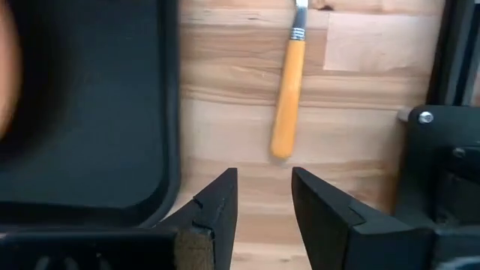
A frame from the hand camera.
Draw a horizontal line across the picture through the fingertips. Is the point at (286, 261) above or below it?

below

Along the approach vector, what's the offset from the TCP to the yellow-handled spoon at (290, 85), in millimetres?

107 millimetres

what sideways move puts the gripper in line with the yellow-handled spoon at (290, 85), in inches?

1.1 inches right

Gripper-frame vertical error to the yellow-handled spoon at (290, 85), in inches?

0.9 inches up

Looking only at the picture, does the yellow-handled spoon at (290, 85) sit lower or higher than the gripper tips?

higher

